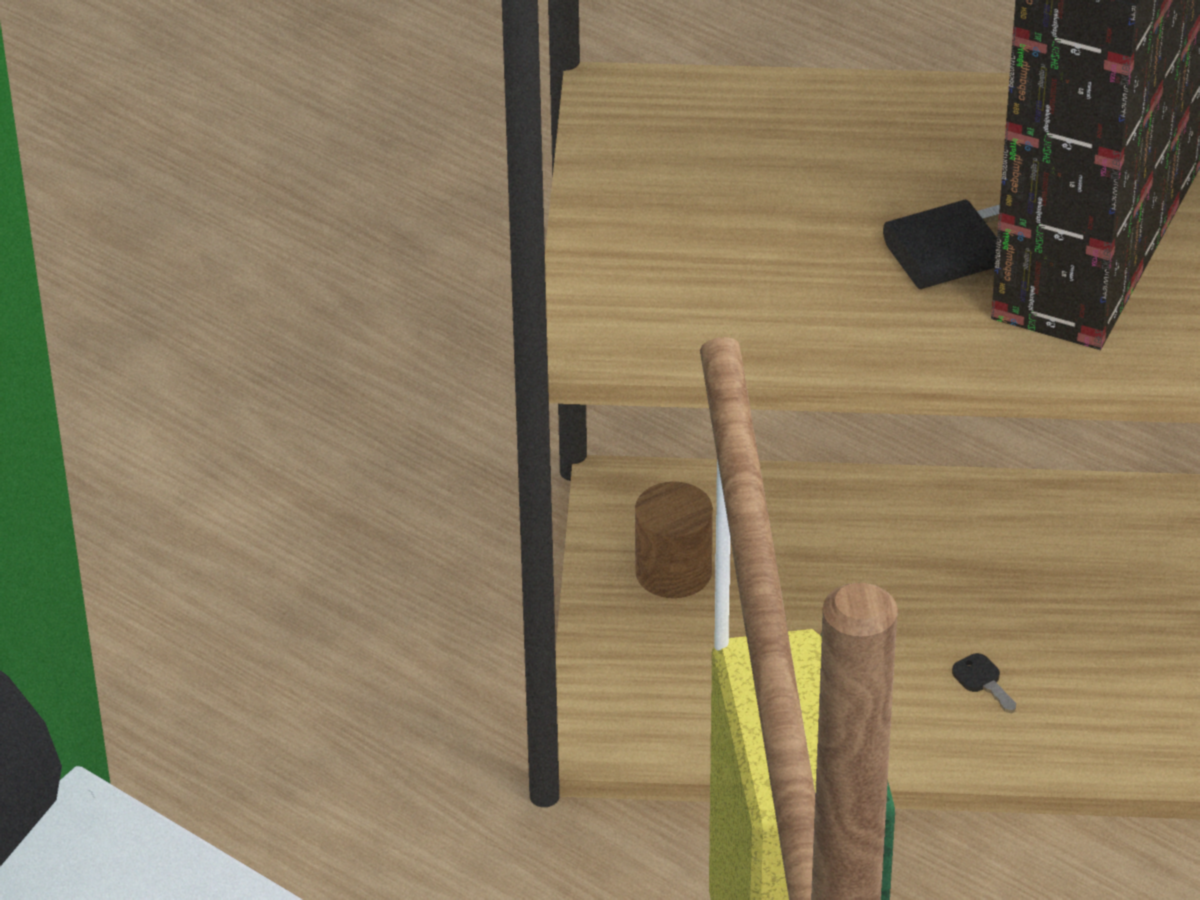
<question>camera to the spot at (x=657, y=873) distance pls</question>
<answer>around 2.09 m</answer>
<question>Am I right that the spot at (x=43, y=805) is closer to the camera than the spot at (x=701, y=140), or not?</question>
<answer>yes</answer>
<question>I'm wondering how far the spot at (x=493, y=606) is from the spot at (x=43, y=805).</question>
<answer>around 1.31 m</answer>
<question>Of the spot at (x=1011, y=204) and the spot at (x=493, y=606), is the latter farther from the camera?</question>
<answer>yes</answer>
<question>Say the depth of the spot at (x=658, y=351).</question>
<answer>around 1.94 m</answer>
